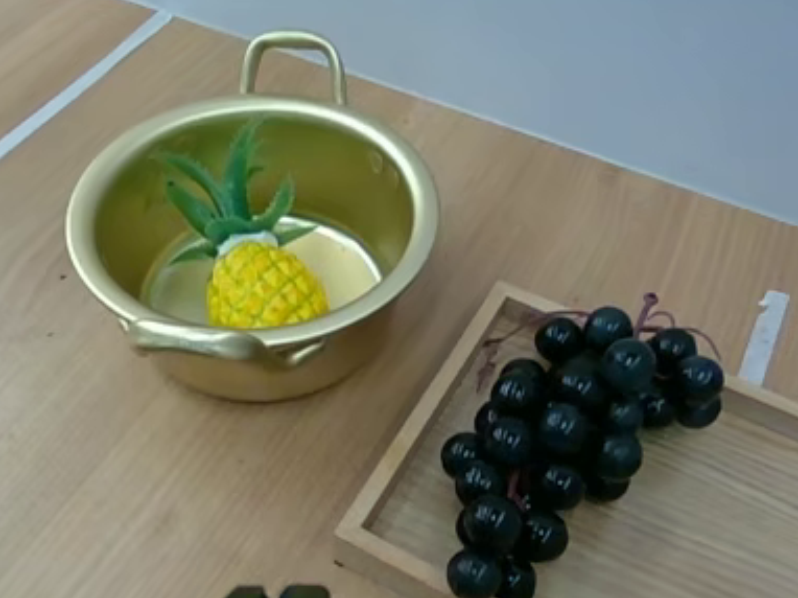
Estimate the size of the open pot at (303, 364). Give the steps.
Actual size ~ 16.0 cm
Edge pixels: (167, 113), (365, 361)
Size in pixels = sqrt((365 - 167)**2 + (361 - 113)**2) = 317 px
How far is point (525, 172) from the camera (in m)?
0.489
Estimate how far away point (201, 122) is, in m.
0.405
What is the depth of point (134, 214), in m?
0.402
